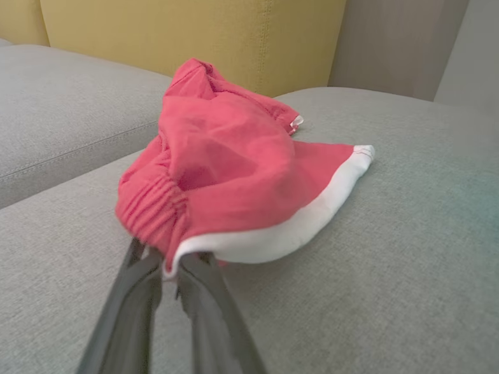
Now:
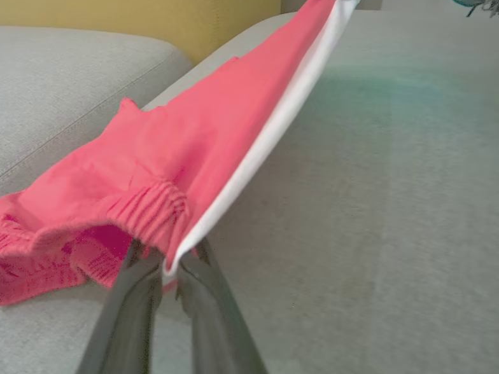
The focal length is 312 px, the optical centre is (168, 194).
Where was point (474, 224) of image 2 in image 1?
[464, 318]
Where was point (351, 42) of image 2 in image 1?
[381, 119]
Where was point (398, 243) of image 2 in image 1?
[369, 318]
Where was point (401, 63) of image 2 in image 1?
[427, 146]
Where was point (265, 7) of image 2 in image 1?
[310, 79]
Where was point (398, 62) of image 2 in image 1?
[424, 144]
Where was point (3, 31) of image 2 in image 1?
[69, 55]
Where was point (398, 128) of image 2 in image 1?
[405, 204]
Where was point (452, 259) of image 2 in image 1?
[428, 350]
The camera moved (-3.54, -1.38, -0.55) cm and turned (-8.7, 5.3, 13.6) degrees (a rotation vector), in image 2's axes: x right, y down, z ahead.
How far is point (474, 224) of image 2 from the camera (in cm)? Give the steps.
Same point in image 1: (464, 318)
Lens distortion: too large to triangulate
Estimated depth: about 17.3 cm
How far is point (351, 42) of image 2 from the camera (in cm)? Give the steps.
Same point in image 1: (381, 119)
Lens distortion: small
With the camera's turn undone = (381, 119) rotated by (8.7, -5.3, -13.6) degrees = (324, 27)
Disparity in x = 324 - 351 = -27 px
Pixels from centre = 324 - 168 = 156 px
Depth = (focal length * move right - pixels from centre * move ahead) / disparity = (312 * (-3.54) - 156 * (-0.55)) / (-27) = (-1104.48 - (-85.8)) / (-27) = -1018.68 / (-27) = 37.7 cm
